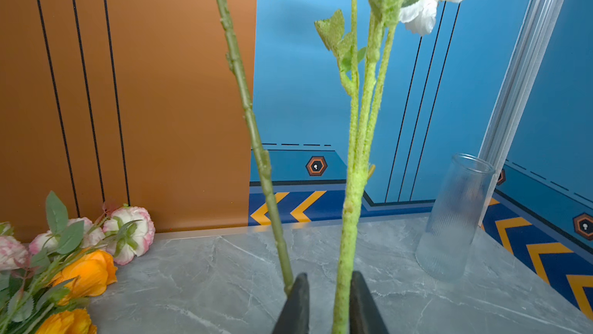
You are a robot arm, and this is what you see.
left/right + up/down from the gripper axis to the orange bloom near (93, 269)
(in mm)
Left: 305 mm / down: 207 mm
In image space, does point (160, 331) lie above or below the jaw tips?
Below
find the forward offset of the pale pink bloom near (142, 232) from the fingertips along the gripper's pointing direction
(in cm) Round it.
24 cm
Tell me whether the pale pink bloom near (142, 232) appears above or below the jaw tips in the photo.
Above
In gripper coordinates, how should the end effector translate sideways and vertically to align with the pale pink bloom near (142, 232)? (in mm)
Left: 286 mm / down: 214 mm
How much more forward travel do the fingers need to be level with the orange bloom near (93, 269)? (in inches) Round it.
7 in
